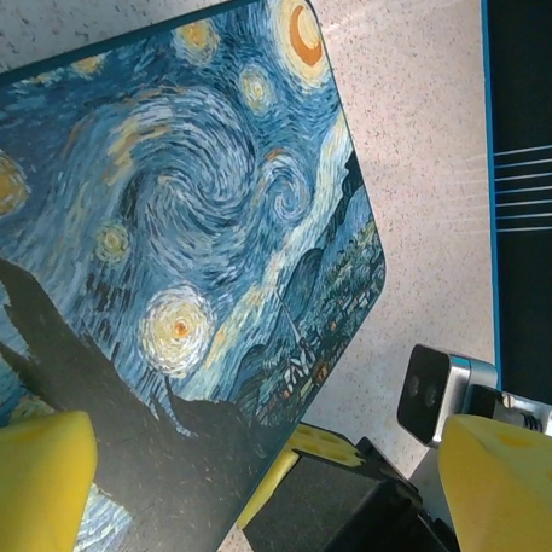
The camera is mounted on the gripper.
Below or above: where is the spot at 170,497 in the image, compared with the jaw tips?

below

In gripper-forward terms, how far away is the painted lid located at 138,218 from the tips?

3.5 cm

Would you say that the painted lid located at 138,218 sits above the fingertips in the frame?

yes

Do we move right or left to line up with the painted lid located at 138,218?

left

